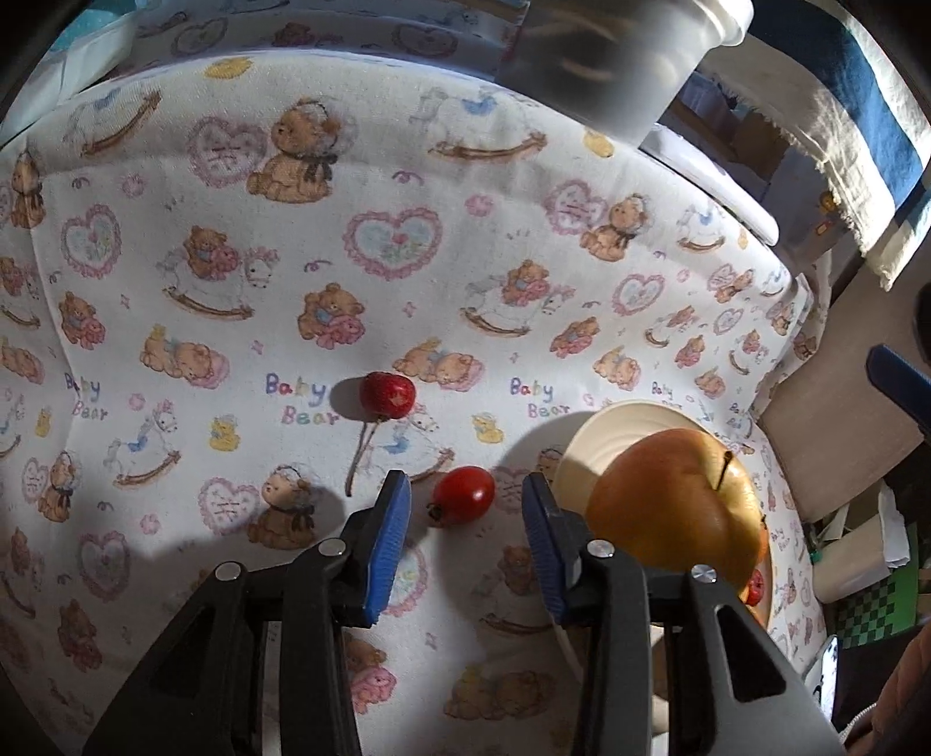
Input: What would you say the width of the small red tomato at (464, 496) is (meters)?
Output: Roughly 0.028 m
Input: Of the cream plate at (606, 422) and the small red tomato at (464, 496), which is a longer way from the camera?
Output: The cream plate
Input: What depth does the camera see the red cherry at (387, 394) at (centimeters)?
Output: Roughly 15.5 cm
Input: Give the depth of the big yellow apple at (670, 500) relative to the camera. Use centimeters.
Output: Roughly 10.1 cm
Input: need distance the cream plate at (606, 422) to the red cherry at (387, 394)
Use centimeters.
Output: Roughly 11.5 cm
